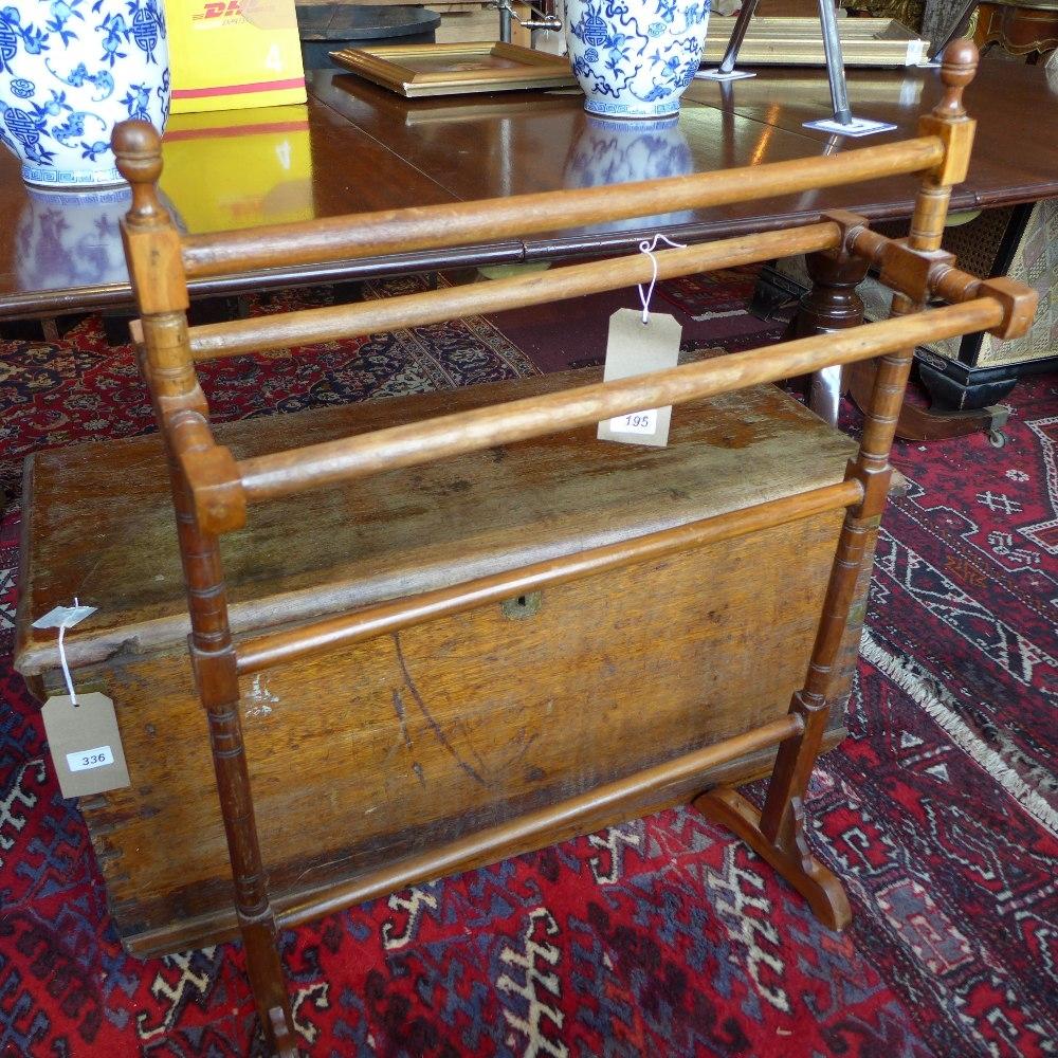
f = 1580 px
estimated width of the beige paper price tag @ 635,361: 7 centimetres
object width the turned wooden post @ 854,535: 3 centimetres
bigger in real life the turned wooden post @ 854,535 or the beige paper price tag @ 635,361: the turned wooden post
direct distance the turned wooden post @ 854,535–the beige paper price tag @ 635,361: 27 centimetres
